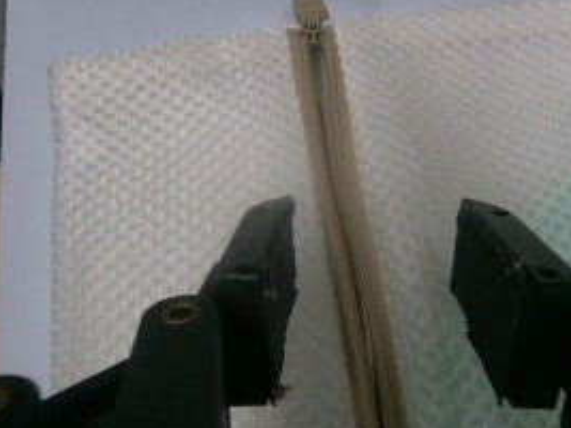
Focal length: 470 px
What depth does the camera see the surface at x=529, y=223 at?
Answer:
11.9 centimeters
What depth does the camera see the surface at x=148, y=174 at?
Answer:
14.4 centimeters
What depth does the camera see the surface at x=499, y=11 at?
Answer:
15.6 centimeters
What depth does the camera see the beige zipper at x=347, y=270 at?
Answer:
12.6 centimeters
What depth does the camera see the surface at x=490, y=22 at?
Answer:
15.5 centimeters
What depth does the camera see the surface at x=315, y=272 at?
Answer:
12.4 centimeters
Along the viewing direction, how far away is the surface at x=338, y=127?
Answer:
14.4 centimeters
Could you estimate how far the surface at x=229, y=317 is from the camera?
Answer:
7.3 centimeters
